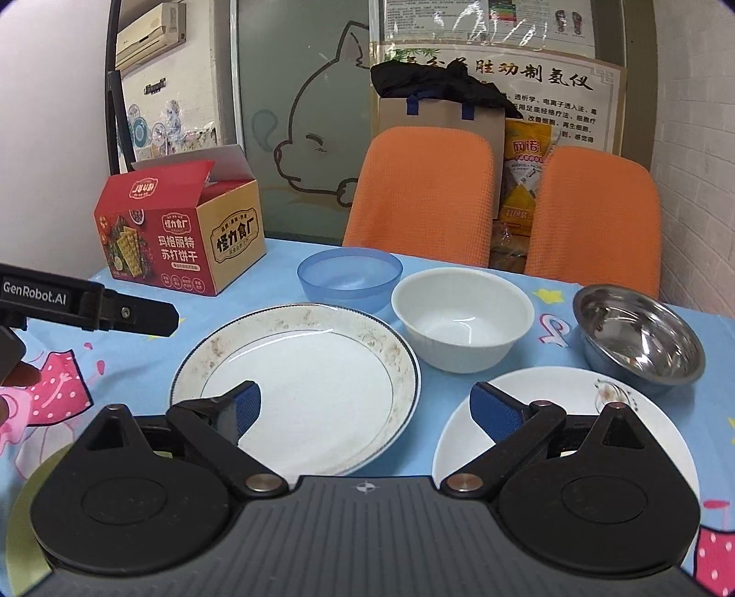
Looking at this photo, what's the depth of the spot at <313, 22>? roughly 1.058 m
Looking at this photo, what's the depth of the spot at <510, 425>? roughly 0.098 m
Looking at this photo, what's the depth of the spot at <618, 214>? roughly 0.642 m
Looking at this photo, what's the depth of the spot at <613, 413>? roughly 0.073 m
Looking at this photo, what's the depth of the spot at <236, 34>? roughly 1.165 m
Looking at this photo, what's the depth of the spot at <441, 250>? roughly 0.791 m
